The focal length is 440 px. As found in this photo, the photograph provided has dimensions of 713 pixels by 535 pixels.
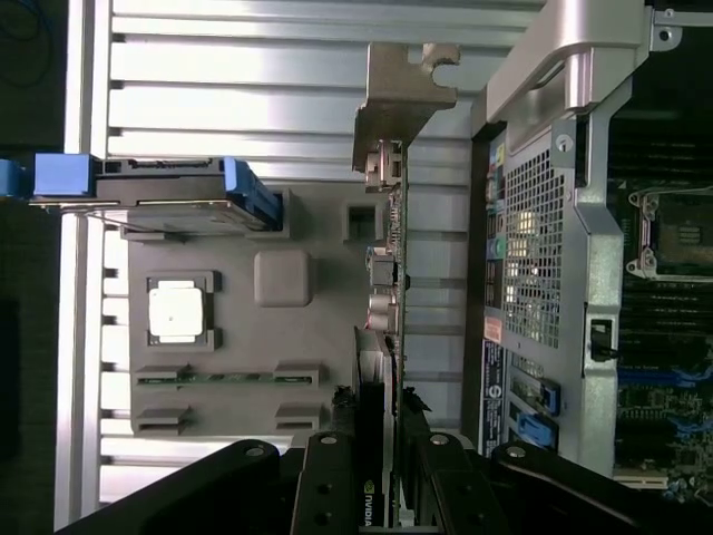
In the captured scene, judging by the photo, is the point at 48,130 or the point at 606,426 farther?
the point at 48,130

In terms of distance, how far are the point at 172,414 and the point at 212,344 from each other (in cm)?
6.3

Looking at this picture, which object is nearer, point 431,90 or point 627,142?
point 431,90

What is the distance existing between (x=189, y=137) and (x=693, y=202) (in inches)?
16.52

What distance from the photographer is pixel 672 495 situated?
34.9 centimetres

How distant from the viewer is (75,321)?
14.51 inches

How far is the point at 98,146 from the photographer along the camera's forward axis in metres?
0.369

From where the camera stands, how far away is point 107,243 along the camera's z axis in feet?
1.212

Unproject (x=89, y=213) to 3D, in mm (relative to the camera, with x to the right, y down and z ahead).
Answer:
(-144, -32, 235)

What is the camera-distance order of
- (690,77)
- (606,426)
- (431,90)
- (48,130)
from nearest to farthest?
(431,90) → (606,426) → (690,77) → (48,130)

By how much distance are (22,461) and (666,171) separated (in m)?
1.593

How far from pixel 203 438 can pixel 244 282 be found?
0.449 feet

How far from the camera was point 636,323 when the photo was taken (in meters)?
0.353

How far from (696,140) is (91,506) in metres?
0.589

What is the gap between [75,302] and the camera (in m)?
0.368

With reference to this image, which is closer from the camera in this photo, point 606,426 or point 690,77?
point 606,426

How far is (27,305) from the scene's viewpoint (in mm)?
1224

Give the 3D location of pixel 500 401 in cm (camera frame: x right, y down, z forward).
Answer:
(11.7, 10.4, 35.3)

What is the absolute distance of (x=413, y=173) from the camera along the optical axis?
0.371 meters

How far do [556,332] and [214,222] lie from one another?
0.214 meters

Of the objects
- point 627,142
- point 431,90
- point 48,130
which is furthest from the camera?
point 48,130

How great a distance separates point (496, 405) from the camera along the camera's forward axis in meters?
0.353

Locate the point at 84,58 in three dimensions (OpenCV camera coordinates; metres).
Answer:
(-0.233, -0.184, 0.372)
